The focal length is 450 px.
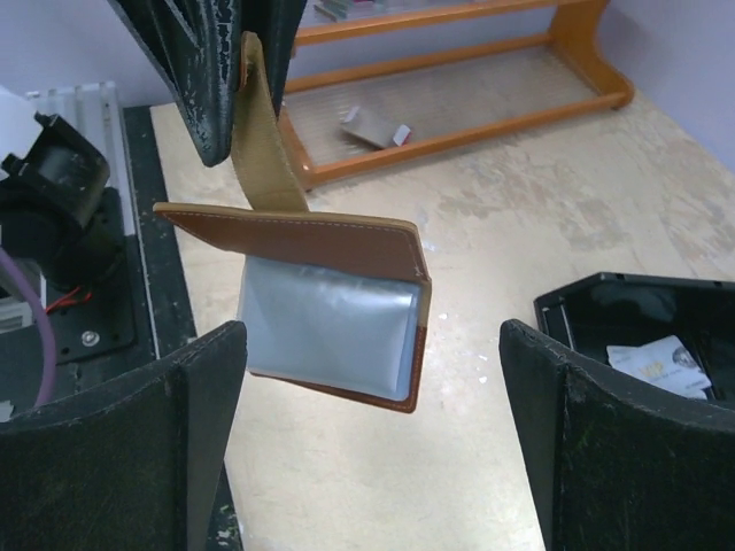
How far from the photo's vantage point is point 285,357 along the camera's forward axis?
0.639 feet

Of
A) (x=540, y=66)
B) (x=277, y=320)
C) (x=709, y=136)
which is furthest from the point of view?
(x=540, y=66)

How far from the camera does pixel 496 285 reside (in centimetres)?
46.8

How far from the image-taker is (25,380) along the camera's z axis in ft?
1.21

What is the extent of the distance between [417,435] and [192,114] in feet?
1.02

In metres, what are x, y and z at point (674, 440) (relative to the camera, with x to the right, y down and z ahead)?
(0.042, 0.022, 0.063)

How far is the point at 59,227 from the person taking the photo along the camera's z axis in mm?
333

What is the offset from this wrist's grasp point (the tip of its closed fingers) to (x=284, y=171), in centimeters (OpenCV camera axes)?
(-3.0, -5.4, 0.5)

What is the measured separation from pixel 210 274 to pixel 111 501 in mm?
396

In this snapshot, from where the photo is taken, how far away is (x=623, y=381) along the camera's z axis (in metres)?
0.09

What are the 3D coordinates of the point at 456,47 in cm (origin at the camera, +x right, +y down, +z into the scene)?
(12.2, -35.1, 67.1)

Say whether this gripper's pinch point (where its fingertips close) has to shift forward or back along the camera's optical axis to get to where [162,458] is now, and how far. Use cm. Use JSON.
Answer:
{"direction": "back", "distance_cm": 5.8}

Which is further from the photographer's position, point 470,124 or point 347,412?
point 470,124

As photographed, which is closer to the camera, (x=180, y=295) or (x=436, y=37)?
(x=180, y=295)

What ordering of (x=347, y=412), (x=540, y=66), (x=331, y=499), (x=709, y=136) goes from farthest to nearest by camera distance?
(x=540, y=66) → (x=709, y=136) → (x=347, y=412) → (x=331, y=499)

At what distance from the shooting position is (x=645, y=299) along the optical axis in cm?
40.4

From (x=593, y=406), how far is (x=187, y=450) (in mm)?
88

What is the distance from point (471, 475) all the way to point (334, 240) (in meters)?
0.28

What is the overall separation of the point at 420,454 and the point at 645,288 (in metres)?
0.24

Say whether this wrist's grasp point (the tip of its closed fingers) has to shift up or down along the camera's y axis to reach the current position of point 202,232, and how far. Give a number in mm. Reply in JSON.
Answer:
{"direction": "up", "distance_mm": 35}

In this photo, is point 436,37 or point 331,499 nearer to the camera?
point 331,499

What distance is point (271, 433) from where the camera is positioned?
37.0 centimetres

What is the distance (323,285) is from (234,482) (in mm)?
235

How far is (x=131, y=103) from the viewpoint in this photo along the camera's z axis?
2.005 feet

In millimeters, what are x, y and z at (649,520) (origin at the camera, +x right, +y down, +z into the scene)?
(43, 38, 70)

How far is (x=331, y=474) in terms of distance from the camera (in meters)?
0.36

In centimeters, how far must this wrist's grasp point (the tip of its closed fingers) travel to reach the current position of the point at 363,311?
4.2
